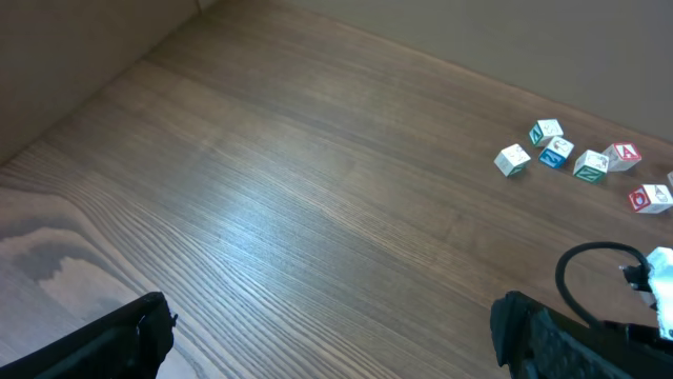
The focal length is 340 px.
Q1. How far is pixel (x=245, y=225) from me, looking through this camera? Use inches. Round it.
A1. 18 inches

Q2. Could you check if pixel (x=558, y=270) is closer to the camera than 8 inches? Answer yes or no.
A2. no

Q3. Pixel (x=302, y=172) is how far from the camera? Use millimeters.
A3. 510 millimeters

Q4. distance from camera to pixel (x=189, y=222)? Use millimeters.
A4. 472 millimeters

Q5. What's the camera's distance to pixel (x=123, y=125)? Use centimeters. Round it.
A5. 56 centimeters

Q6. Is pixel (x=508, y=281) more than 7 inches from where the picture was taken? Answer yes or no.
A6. yes

